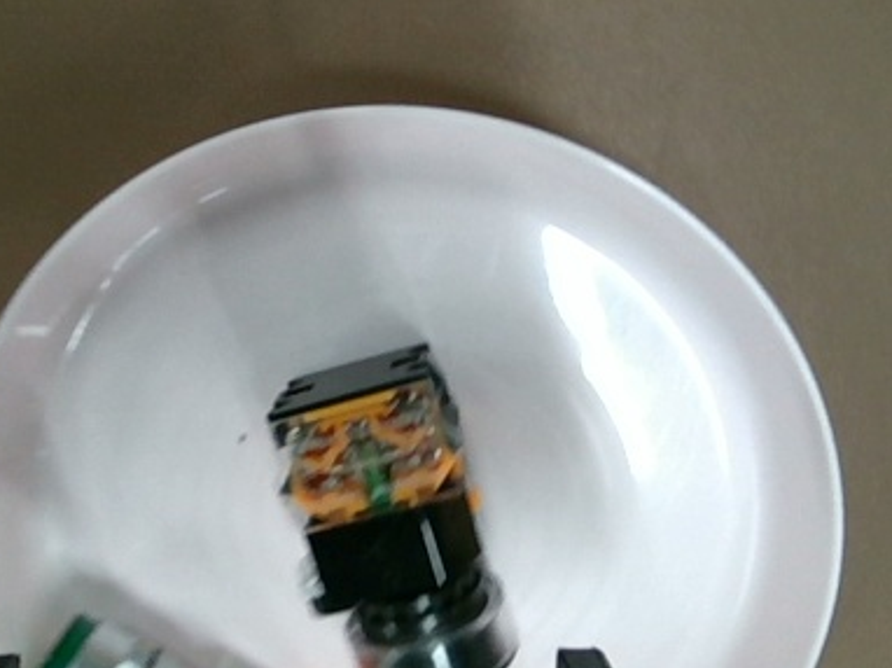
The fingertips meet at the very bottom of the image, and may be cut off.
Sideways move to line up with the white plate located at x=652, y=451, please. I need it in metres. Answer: That's 0.076 metres right.
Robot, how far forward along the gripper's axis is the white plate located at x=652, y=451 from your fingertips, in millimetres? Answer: I'd say 31 millimetres.
